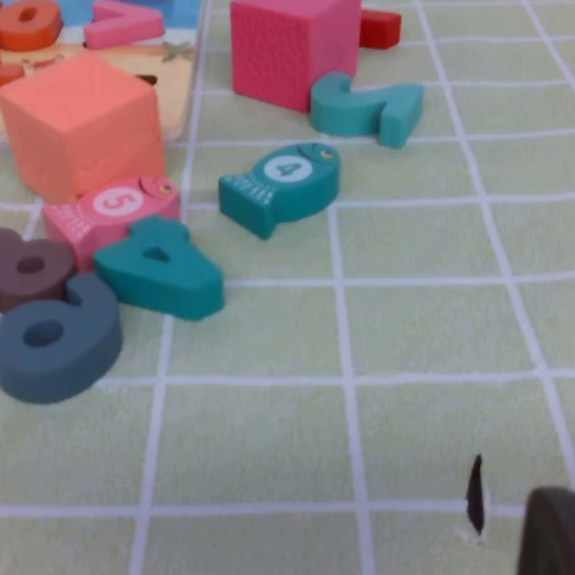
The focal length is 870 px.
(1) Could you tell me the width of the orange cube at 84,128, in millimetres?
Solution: The orange cube at 84,128: about 51 mm.
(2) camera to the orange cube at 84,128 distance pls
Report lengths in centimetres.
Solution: About 26.0 cm.
